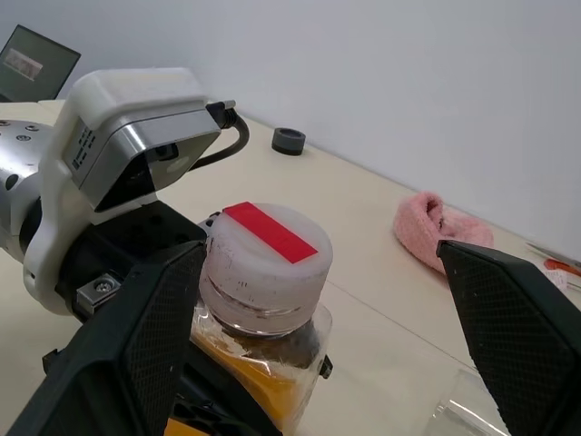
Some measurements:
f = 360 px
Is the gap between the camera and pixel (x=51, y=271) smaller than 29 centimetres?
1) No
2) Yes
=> 2
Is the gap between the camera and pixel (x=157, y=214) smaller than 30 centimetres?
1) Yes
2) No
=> 1
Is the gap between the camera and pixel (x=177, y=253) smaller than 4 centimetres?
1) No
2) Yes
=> 1
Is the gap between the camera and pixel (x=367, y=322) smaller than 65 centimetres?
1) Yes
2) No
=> 1
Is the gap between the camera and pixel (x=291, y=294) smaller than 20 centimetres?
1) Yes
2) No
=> 1
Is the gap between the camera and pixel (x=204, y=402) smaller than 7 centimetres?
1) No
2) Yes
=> 1
